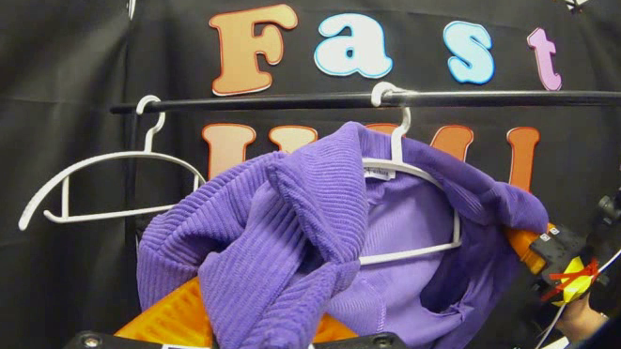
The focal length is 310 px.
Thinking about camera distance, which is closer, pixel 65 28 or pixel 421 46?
pixel 65 28

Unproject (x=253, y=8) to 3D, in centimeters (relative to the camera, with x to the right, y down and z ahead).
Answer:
(-15.3, -56.8, 77.0)

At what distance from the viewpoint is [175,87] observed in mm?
774

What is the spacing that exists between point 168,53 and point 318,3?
1.657 feet

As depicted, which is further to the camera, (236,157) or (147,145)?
(236,157)

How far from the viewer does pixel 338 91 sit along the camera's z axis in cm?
77.4

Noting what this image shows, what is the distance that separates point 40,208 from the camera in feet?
1.642

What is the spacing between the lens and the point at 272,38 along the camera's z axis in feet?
2.525

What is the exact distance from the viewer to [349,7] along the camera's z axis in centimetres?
77.3

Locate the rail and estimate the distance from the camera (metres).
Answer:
(391, 99), 0.285 metres

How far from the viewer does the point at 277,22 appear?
77.0 cm

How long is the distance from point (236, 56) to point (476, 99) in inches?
27.49

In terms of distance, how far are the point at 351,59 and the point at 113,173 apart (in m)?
0.803

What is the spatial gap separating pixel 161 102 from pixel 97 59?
58.3cm

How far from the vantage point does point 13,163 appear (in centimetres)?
41.6

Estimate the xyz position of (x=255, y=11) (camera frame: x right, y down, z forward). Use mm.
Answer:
(-146, -553, 768)

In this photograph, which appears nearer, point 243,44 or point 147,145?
point 147,145

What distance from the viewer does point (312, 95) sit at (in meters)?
0.313
